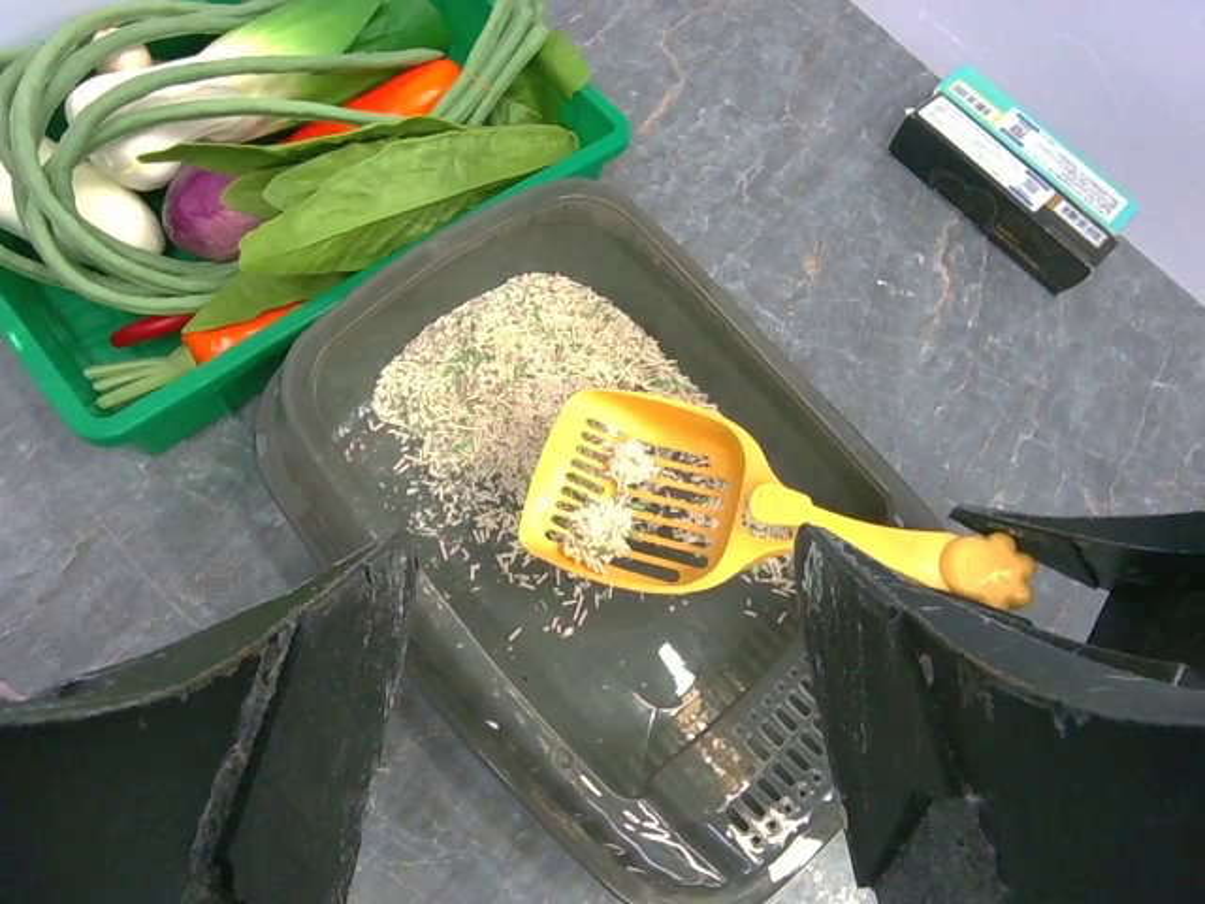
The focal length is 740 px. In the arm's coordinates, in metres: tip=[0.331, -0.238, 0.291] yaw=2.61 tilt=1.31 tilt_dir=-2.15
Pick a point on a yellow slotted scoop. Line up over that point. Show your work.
Yellow slotted scoop: pixel (674, 522)
Going straight down, the gripper lands at: (532, 705)
Error right in the image: about 0.064 m
Error up in the image: about 0.078 m
Image right, in the arm's axes = (cos(yaw), sin(yaw)) = (cos(2.61), sin(2.61)) = (-0.862, 0.507)
Image up, in the arm's axes = (-sin(yaw), cos(yaw)) = (-0.507, -0.862)
Move = error right * image right + error up * image up = 0.064 * (-0.862, 0.507) + 0.078 * (-0.507, -0.862) = (-0.095, -0.035) m
New position = tip + move = (0.331, -0.238) + (-0.095, -0.035) = (0.236, -0.273) m
Length of the move = sqrt((-0.095)^2 + (-0.035)^2) = 0.101 m
Lined up before the move (within 0.02 m)? 0.101 >= 0.02, so no
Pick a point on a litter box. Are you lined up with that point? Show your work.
Litter box: pixel (654, 733)
Going straight down, the gripper lands at: (532, 705)
Error right in the image: about 0.067 m
Error up in the image: about -0.014 m
Image right, in the arm's axes = (cos(yaw), sin(yaw)) = (cos(2.61), sin(2.61)) = (-0.862, 0.507)
Image up, in the arm's axes = (-sin(yaw), cos(yaw)) = (-0.507, -0.862)
Move = error right * image right + error up * image up = 0.067 * (-0.862, 0.507) + (-0.014) * (-0.507, -0.862) = (-0.051, 0.046) m
New position = tip + move = (0.331, -0.238) + (-0.051, 0.046) = (0.280, -0.192) m
Length of the move = sqrt((-0.051)^2 + 0.046^2) = 0.069 m
Lined up (within 0.02 m)? 0.069 >= 0.02, so no
